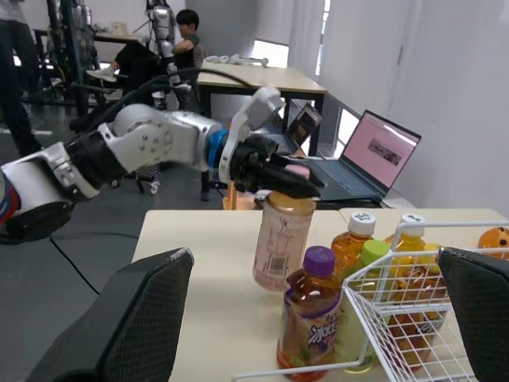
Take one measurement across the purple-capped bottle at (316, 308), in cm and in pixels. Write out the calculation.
Physical size ~ 5.3 cm
Edges: (285, 305), (337, 311)
Size in the image = sqrt((337 - 285)**2 + (311 - 305)**2) = 52 px
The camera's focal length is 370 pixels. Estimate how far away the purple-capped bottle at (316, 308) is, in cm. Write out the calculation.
Distance = focal length * physical size / size in the image = 370 * 5.3 / 52 = 37.7 cm
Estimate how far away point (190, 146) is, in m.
0.409
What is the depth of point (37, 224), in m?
0.367
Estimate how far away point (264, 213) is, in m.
0.429
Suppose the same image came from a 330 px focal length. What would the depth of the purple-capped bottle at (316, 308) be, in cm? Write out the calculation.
Distance = focal length * physical size / size in the image = 330 * 5.3 / 52 = 33.6 cm
